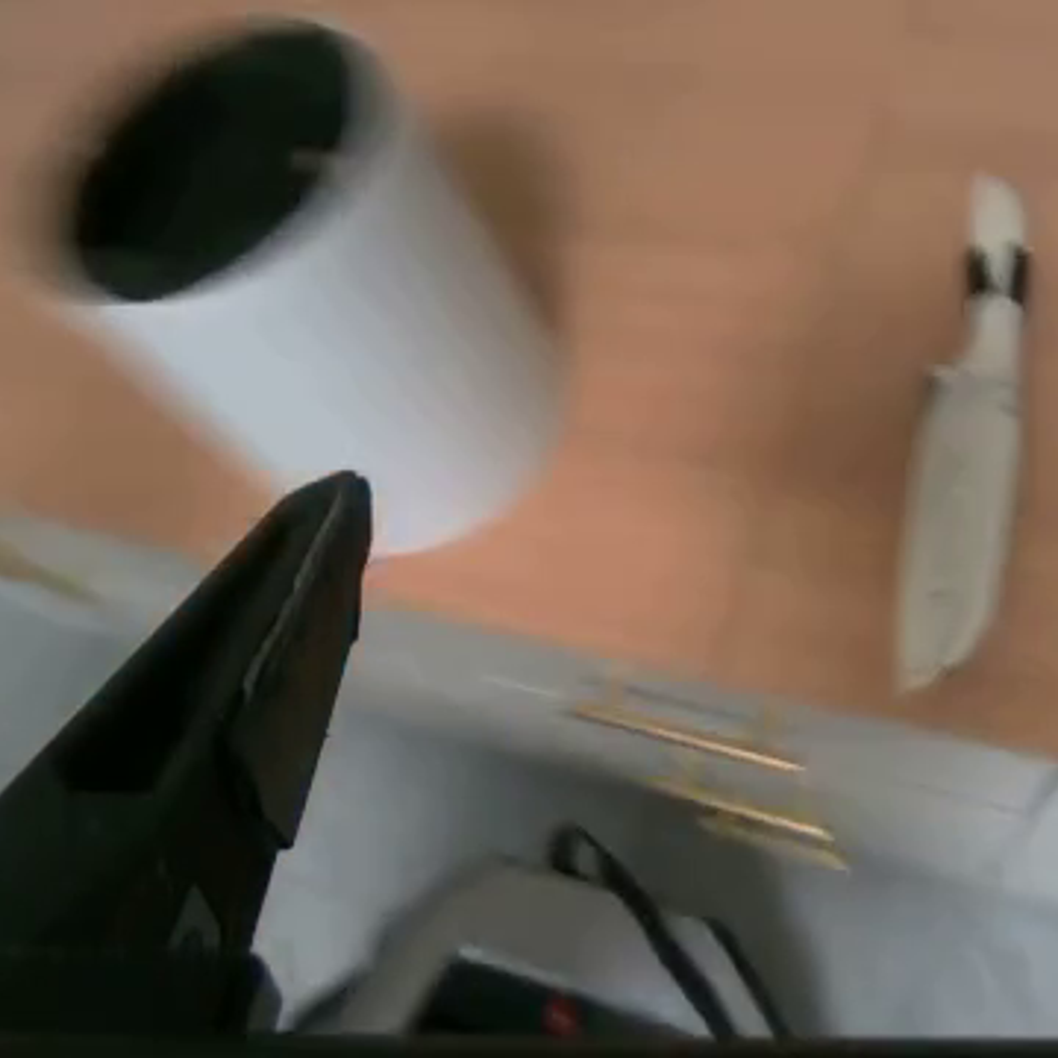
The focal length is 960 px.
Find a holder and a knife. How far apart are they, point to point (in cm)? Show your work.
Holder: pixel (304, 280), depth: about 33.9 cm
Knife: pixel (965, 442), depth: about 45.9 cm
Gap in the image plane: about 27.6 cm
Depth gap = 45.9 - 33.9 = 12.0 cm
Distance = sqrt(gap in the image plane^2 + depth gap^2) = sqrt(27.6^2 + 12.0^2) = 30.1 cm
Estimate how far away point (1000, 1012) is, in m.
1.034
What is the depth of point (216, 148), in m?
0.385
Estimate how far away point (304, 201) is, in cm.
35.7
